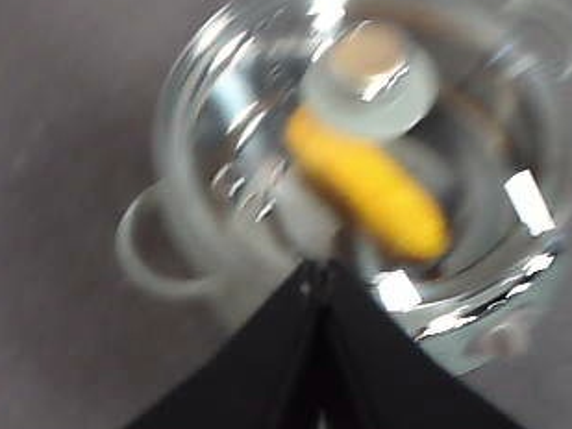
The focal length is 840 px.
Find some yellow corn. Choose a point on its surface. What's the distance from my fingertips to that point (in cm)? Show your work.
Where the fingertips would meet: at (318, 288), depth ≈ 13.3 cm
Yellow corn: at (365, 189), depth ≈ 49.1 cm
Forward = object depth - fingertip depth = 49.1 - 13.3 = 35.8 cm
Right of the fingertips ≈ 2.7 cm
Down from the fingertips ≈ 1.4 cm
Straight-line distance = √(forward² + right² + down²) = √(35.8² + 2.7² + 1.4²) = 35.9 cm
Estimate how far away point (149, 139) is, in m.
0.644
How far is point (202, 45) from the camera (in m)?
0.514
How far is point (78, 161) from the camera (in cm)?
63.7
